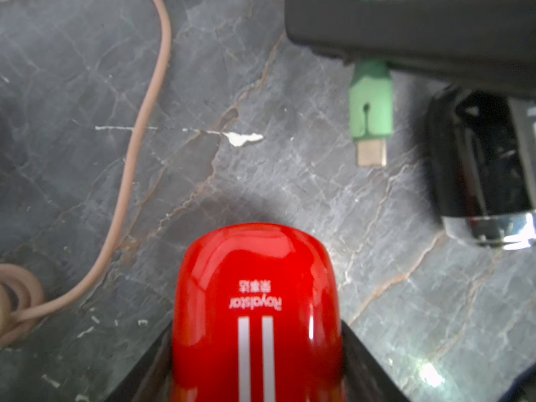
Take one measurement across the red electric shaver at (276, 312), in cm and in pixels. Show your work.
True size: about 5.1 cm
Edge pixels: (174, 312), (338, 312)
Size in the image = 338 - 174 = 164 px
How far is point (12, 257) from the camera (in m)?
0.09
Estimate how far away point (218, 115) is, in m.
0.10
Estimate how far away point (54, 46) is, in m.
0.09
